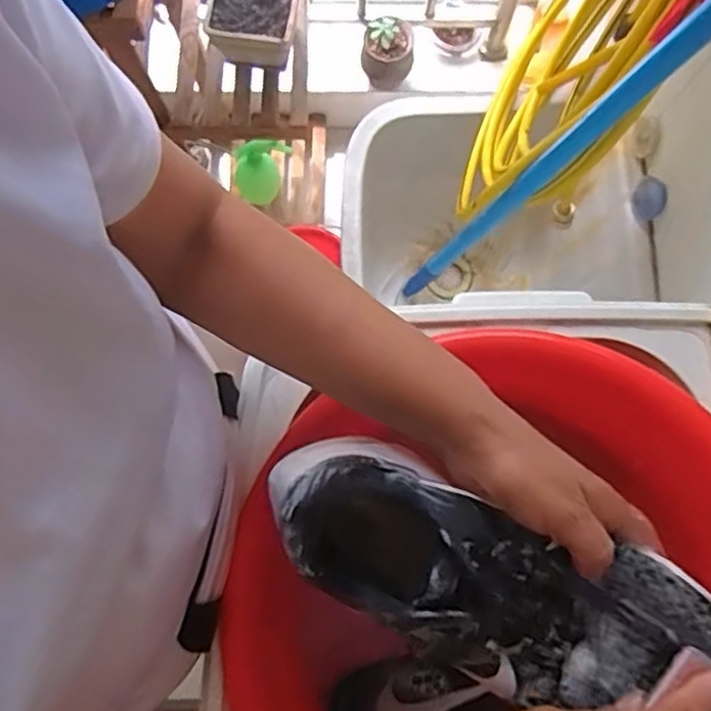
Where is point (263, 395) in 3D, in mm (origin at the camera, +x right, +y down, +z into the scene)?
(-69, 29, 520)

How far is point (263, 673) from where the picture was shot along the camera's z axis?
0.489 m

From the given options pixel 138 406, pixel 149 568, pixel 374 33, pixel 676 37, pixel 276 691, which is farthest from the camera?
pixel 374 33

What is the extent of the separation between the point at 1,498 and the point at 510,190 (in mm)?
710

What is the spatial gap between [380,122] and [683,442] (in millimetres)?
706

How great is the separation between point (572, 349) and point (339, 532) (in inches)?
7.96

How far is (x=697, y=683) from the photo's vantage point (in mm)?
365

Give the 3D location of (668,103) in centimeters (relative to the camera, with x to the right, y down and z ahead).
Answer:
(38.6, -31.1, 84.4)

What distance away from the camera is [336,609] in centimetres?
53.7

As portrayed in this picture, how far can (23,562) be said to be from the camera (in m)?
0.252

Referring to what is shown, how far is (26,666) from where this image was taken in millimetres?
257

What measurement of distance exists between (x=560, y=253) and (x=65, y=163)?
885 millimetres

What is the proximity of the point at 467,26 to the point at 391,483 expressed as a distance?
1114 mm

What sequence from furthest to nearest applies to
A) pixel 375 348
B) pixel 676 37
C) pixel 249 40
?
pixel 249 40, pixel 676 37, pixel 375 348

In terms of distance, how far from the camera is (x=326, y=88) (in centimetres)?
129.2

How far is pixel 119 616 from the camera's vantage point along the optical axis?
340 mm

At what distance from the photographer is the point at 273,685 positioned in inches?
19.29

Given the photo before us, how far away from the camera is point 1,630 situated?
0.246 meters

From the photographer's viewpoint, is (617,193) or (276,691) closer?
(276,691)

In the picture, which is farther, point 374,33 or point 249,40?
point 374,33

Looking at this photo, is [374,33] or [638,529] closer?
[638,529]

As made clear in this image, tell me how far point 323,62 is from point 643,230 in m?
0.705

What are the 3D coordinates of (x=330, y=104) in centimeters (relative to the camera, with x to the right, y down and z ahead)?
(-4.9, -49.8, 134.6)
